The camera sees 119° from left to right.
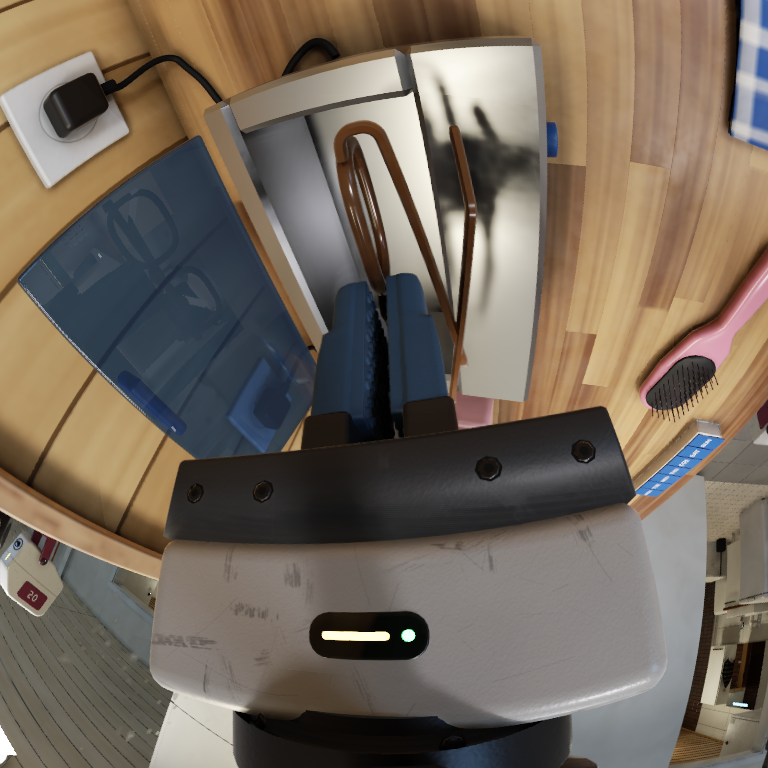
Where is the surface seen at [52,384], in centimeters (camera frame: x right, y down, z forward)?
(-23.2, 0.0, 18.6)

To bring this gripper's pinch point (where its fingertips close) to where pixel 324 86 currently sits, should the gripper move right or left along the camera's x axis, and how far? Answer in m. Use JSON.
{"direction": "left", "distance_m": 0.025}

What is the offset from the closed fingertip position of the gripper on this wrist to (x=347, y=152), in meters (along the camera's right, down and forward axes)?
(-0.011, -0.039, -0.044)

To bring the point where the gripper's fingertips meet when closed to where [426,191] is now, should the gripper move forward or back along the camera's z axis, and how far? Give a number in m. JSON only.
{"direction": "forward", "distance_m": 0.074}

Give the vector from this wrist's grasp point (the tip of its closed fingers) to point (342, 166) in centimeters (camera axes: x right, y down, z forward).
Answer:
(-1.3, -3.6, -4.2)

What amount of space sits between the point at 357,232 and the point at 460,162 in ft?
0.125

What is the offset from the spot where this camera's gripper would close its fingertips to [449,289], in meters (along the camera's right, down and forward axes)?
(0.032, -0.025, 0.052)

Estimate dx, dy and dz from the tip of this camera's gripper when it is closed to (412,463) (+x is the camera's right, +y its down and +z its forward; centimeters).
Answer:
(0.4, 3.7, -6.4)

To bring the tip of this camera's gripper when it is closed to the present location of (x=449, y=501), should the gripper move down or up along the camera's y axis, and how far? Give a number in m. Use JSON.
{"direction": "down", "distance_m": 0.042}

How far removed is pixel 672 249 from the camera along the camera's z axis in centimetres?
20.9

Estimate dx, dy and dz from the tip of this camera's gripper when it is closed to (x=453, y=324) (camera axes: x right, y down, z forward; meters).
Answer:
(0.024, 0.000, 0.006)

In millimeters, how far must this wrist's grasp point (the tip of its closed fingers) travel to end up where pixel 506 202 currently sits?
70

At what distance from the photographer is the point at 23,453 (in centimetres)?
16.4

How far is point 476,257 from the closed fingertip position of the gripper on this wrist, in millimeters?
61

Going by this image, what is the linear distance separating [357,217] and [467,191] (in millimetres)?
34

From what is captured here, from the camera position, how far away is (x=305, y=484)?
0.068 meters

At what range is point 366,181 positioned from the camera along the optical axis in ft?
0.390

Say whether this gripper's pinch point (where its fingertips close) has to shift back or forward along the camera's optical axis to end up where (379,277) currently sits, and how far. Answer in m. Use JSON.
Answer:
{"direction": "back", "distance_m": 0.018}

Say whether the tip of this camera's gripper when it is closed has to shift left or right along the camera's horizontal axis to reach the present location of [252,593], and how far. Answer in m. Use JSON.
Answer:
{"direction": "left", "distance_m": 0.025}

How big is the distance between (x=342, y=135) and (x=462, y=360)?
3.93 inches
